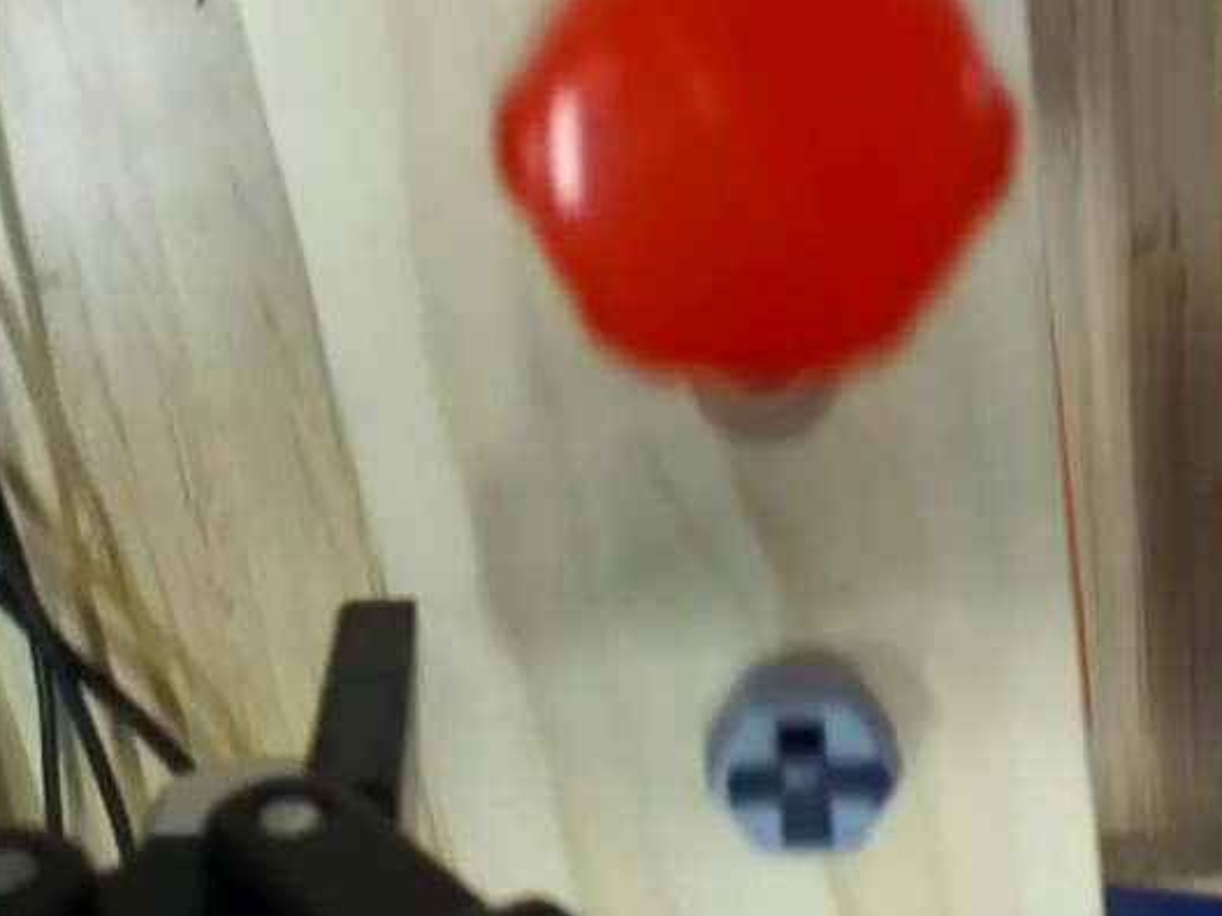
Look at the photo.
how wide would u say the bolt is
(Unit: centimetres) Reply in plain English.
It measures about 1.9 cm.

